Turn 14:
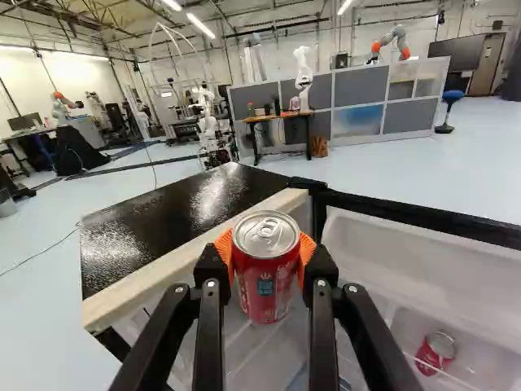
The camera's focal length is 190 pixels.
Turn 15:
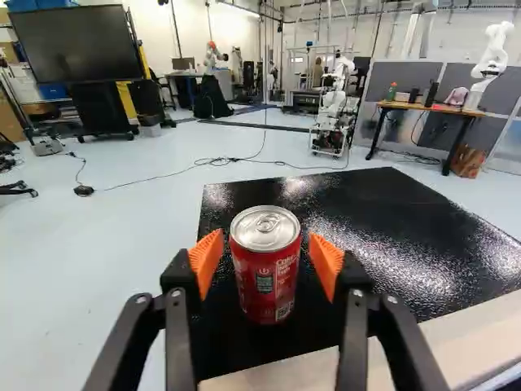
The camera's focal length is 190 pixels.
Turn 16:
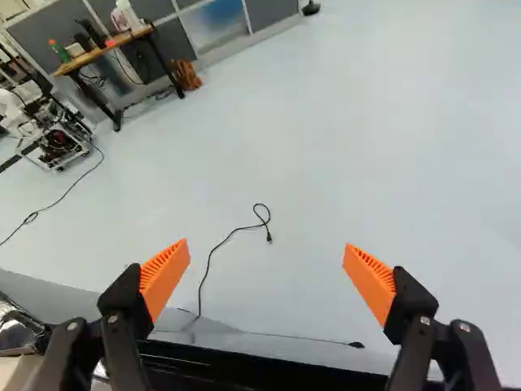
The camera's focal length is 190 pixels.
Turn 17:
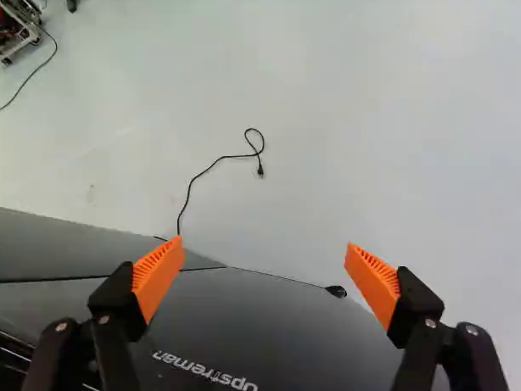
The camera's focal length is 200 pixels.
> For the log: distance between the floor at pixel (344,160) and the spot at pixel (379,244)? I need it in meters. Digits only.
0.40
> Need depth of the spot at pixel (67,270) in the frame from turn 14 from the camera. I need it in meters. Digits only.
1.51
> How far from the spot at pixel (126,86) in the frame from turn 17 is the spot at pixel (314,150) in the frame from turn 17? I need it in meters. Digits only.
1.31
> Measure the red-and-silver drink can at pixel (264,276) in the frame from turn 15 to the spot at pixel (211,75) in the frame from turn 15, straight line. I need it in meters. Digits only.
5.67
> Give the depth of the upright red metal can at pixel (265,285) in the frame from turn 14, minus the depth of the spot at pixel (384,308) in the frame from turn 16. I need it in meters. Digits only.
0.05
